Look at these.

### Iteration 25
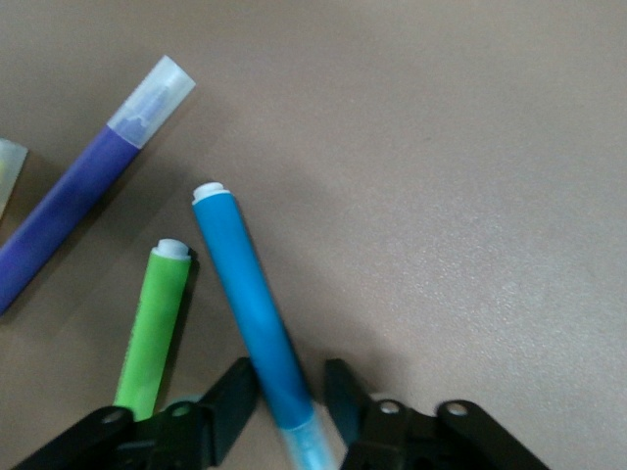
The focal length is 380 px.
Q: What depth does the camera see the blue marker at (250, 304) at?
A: About 0.14 meters
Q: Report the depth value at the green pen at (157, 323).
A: About 0.14 meters
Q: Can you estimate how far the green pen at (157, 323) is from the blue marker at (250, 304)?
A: About 0.03 meters

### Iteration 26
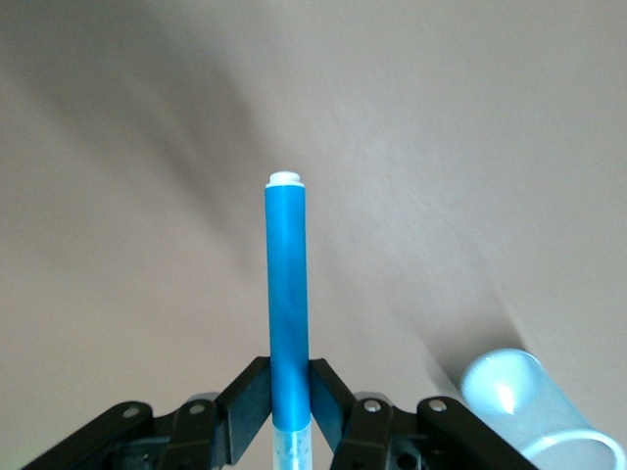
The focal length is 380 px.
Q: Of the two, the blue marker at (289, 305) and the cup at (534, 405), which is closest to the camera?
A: The blue marker

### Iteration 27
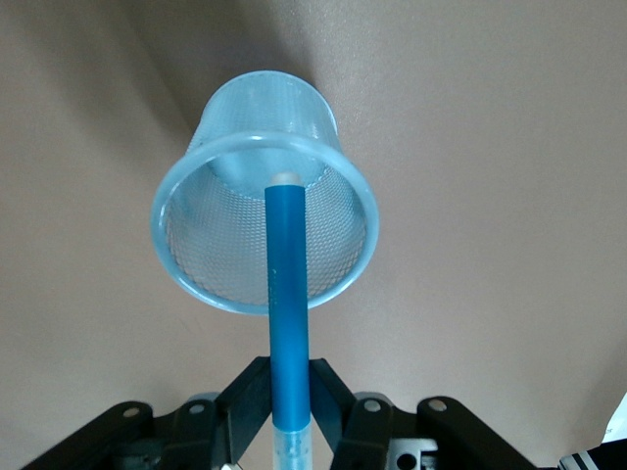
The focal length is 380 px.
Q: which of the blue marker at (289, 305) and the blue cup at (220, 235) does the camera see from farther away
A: The blue cup
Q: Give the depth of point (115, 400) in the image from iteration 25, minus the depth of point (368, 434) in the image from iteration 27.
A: 0.05 meters
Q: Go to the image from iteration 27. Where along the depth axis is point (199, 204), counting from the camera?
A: About 0.19 meters
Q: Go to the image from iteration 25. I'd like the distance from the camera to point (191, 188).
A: About 0.15 meters
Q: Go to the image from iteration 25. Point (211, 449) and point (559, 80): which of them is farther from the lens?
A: Point (559, 80)
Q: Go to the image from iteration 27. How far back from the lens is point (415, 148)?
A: About 0.23 meters
